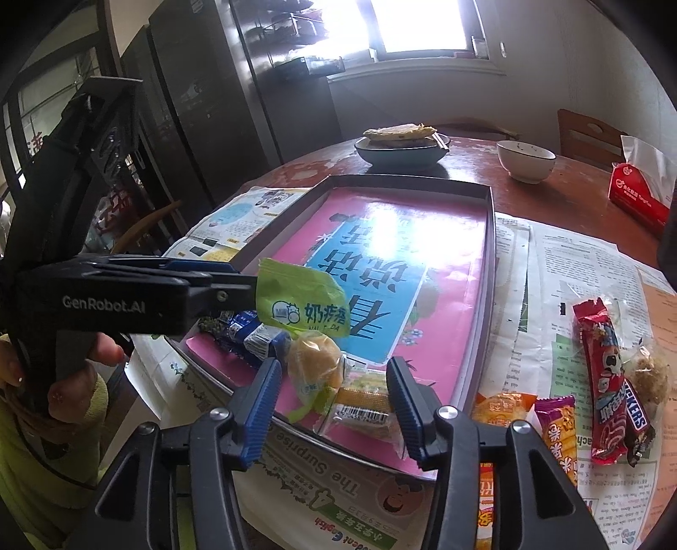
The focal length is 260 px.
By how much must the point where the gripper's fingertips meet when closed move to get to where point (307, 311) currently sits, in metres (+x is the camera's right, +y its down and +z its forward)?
(-0.017, -0.028, 0.014)

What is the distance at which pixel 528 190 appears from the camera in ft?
1.02

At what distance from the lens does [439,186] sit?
286 mm

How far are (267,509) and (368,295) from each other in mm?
177

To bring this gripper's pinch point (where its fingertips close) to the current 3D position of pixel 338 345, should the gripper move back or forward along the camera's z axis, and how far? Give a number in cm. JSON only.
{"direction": "forward", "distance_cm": 5.6}

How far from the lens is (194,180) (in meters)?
1.11

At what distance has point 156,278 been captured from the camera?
7.9 centimetres

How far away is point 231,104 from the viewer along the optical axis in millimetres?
714

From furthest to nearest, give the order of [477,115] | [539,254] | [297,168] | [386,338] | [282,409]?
[477,115] > [297,168] > [539,254] > [386,338] > [282,409]

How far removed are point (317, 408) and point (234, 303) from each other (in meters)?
0.07

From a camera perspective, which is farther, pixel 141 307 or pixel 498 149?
pixel 498 149

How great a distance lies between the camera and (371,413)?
117mm

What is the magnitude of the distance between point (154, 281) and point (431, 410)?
106 mm

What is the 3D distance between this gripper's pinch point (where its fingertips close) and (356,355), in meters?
0.05

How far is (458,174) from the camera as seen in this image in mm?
385

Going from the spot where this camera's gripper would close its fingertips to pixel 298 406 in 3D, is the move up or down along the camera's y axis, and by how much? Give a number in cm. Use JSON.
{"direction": "down", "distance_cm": 3.0}

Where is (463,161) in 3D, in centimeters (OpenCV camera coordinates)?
(25.9, -27.2, 43.0)

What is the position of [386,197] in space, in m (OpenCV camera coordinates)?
(0.067, -0.130, 0.321)

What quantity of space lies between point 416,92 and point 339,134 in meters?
0.49

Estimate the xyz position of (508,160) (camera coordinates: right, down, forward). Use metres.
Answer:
(0.290, -0.227, 0.322)

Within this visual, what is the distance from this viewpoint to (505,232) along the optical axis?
246 millimetres

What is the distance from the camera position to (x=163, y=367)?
0.21 meters

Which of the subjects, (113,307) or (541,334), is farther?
(541,334)

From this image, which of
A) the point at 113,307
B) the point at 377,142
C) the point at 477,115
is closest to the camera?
the point at 113,307

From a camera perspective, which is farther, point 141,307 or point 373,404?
point 373,404

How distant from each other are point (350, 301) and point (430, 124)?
4.214 ft

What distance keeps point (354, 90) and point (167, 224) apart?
1.46 metres
